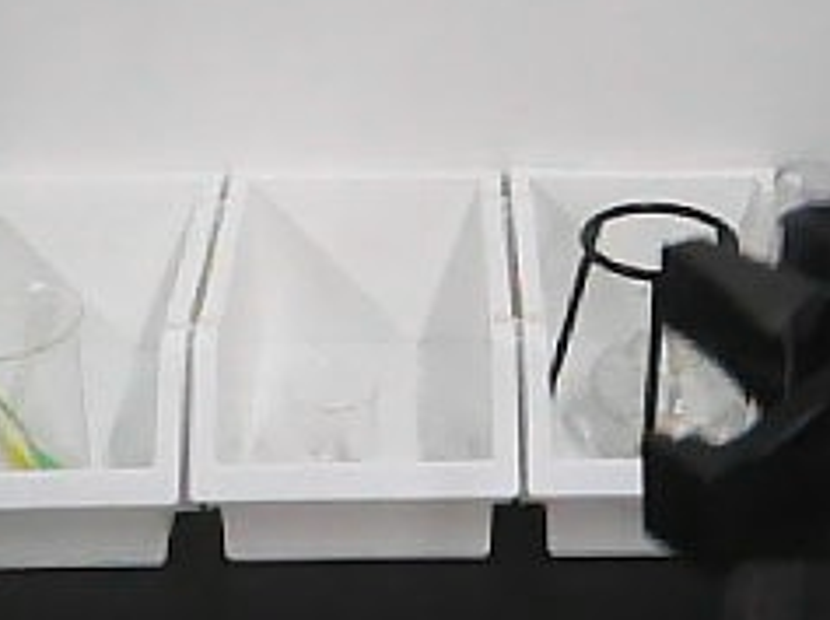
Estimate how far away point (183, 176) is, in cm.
97.9
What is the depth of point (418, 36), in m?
0.961
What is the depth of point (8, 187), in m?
0.974
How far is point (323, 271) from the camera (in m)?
1.002
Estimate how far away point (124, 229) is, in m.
0.981
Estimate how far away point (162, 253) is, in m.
0.988
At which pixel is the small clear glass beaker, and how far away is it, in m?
(330, 432), 0.923 m
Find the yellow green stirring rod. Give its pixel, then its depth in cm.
(26, 450), 90.0 cm
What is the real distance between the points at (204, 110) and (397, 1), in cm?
12.6
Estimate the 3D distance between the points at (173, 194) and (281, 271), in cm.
7.8
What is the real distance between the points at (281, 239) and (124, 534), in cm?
22.5
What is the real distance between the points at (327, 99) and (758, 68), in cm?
24.3
